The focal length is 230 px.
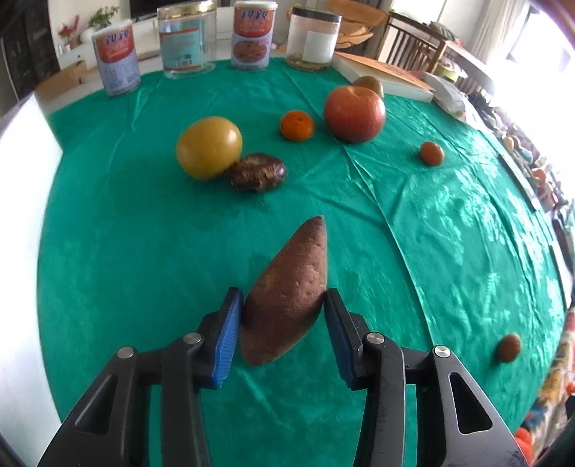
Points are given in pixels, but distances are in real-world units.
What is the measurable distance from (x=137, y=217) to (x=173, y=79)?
261mm

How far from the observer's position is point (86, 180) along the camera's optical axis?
6.47 inches

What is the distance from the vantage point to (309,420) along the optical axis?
0.360ft

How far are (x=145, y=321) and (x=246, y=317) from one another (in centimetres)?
7.4

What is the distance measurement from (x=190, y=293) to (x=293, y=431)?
0.368 feet

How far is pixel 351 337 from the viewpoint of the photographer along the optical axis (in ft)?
0.261

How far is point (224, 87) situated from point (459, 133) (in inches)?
17.43

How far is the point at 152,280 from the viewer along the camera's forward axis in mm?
137

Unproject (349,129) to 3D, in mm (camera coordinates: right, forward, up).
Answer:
(64, 214, 106)

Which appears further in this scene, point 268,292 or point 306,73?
point 306,73

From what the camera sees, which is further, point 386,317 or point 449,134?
point 449,134

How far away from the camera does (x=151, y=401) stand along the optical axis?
9.9 centimetres

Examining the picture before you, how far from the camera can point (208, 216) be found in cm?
16.8

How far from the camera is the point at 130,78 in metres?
0.232

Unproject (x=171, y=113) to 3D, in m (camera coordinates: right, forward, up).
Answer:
(-0.137, 0.225, 0.144)

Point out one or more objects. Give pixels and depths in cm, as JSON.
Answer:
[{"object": "yellow fruit", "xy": [209, 147], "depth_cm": 15.0}, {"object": "dark mushroom", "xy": [258, 172], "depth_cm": 16.1}, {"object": "small orange", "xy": [297, 126], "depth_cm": 20.8}, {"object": "red apple", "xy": [354, 113], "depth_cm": 20.1}, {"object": "flat box", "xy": [382, 75], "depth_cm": 32.2}, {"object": "long brown sweet potato", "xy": [285, 286], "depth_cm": 11.1}]

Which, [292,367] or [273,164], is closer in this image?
[292,367]

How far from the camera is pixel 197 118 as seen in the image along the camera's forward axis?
8.82 inches
